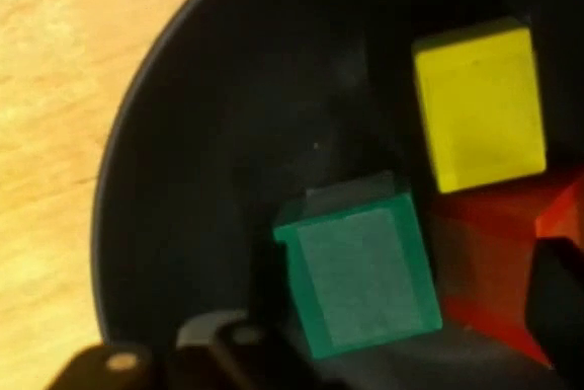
Query: I need the width of the small yellow block at 473,63.
Result: 0.029 meters.
Query: Planning a pinch grasp on the green block at 347,230: how wide is it?
Result: 0.037 meters.
